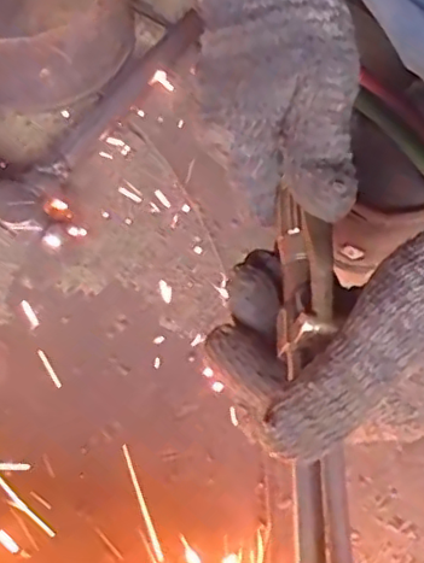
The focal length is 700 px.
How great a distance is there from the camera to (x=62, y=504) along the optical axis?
41.7 centimetres

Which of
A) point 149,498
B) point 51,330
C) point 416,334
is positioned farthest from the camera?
point 51,330

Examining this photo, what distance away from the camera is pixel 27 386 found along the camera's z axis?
0.449 meters

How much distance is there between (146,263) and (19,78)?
6.71 inches

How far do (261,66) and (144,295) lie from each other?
0.690 ft

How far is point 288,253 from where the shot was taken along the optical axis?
320 mm

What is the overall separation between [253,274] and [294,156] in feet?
0.191

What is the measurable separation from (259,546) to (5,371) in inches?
7.53

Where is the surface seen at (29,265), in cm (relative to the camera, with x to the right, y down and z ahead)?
(-12.7, -1.1, 49.0)

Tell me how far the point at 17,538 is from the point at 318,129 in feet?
0.939

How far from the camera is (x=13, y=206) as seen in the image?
1.572 feet

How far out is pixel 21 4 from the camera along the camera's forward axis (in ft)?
1.584

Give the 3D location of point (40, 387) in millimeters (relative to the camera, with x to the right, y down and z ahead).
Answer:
(-110, 68, 450)

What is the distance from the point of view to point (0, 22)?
471mm

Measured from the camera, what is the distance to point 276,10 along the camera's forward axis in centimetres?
32.0

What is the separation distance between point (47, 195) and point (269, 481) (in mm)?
247

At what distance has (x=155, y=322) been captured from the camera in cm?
47.4

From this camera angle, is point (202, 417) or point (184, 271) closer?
point (202, 417)

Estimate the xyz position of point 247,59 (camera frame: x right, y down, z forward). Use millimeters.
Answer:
(16, -103, 322)

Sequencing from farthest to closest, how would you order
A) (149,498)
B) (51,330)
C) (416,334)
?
(51,330) → (149,498) → (416,334)

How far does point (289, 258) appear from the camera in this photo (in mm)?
319

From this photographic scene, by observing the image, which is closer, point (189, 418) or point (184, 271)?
point (189, 418)
